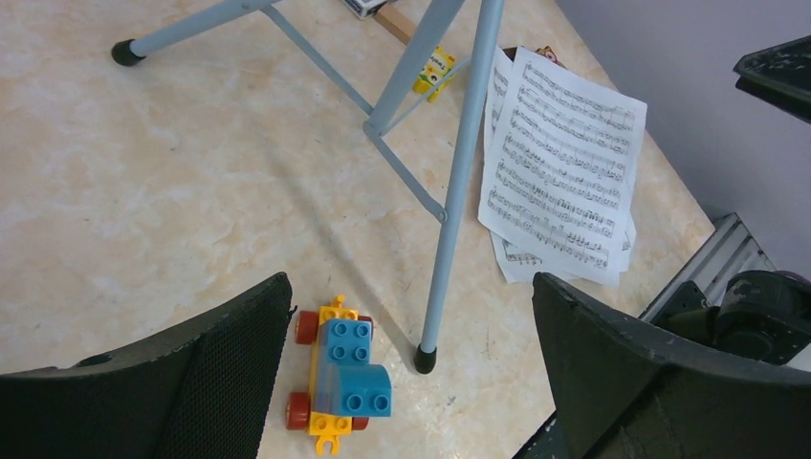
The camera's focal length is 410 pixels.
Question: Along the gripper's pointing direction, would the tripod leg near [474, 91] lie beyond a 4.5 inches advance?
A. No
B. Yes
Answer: B.

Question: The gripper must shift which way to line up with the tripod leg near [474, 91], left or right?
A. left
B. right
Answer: B.

